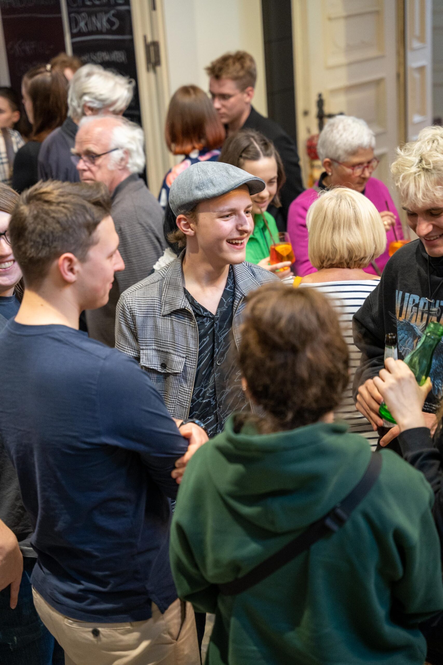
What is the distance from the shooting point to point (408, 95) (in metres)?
5.56

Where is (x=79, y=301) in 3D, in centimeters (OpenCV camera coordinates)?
(-30, -7, 142)

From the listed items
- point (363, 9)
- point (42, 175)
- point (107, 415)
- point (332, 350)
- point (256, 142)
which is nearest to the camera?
point (332, 350)

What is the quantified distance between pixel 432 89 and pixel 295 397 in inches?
287

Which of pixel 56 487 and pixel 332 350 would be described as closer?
pixel 332 350

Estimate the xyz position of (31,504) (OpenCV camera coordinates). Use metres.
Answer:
(-0.42, 0.38, 1.46)

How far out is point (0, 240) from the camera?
1.87 meters

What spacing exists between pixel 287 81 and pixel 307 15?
0.59 metres

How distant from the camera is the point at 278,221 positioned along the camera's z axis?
3.67m

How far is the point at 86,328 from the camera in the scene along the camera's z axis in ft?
12.3

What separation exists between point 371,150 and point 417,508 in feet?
8.20

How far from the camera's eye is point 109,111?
3910mm

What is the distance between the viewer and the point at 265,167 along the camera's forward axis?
3.01 metres

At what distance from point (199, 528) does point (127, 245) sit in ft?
7.10

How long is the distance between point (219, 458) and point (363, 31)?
4972 mm

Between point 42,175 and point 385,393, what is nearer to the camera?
point 385,393

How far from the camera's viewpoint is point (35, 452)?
1354mm

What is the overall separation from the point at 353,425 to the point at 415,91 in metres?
4.48

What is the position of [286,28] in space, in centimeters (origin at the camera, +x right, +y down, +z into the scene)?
(52, -242, 526)

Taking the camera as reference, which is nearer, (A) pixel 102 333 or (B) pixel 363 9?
(A) pixel 102 333

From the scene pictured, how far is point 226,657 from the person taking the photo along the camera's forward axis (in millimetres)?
1227

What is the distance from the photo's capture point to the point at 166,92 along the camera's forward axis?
527 cm

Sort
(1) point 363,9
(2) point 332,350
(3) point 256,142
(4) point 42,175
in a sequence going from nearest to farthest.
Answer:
1. (2) point 332,350
2. (3) point 256,142
3. (4) point 42,175
4. (1) point 363,9
